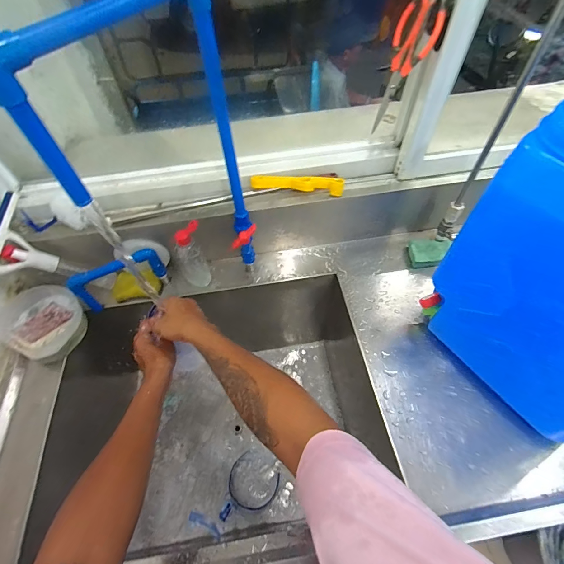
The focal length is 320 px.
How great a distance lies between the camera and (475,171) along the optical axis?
625mm

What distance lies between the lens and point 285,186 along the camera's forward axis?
706 millimetres

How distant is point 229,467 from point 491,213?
84.0 cm

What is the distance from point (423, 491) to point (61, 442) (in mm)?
766

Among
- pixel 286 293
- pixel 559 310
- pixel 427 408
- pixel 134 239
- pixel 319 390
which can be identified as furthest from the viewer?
pixel 286 293

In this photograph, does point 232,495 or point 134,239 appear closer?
point 134,239

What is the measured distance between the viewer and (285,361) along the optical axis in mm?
1034

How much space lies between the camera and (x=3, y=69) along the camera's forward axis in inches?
9.79

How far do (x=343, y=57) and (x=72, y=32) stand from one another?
6.461 feet

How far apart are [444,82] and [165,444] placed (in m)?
1.065

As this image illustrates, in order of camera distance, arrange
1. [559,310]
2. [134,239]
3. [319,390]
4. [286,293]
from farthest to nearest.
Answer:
[286,293]
[319,390]
[134,239]
[559,310]

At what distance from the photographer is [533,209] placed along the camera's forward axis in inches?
15.68

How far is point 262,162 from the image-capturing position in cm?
73.9

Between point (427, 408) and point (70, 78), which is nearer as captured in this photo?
point (427, 408)

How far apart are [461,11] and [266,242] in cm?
51.6

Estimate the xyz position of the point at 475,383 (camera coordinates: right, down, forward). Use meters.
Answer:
(0.363, 0.191, 0.614)

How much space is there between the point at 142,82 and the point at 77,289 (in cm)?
238.0

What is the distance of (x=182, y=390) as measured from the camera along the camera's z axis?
0.974m

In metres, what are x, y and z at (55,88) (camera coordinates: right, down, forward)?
(-0.586, -0.501, 0.832)

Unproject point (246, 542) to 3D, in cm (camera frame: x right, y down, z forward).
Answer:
(-5.3, 38.7, 47.8)

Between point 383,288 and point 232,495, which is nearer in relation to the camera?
point 383,288

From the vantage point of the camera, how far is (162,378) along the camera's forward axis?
0.523 m

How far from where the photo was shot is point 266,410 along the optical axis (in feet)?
1.168
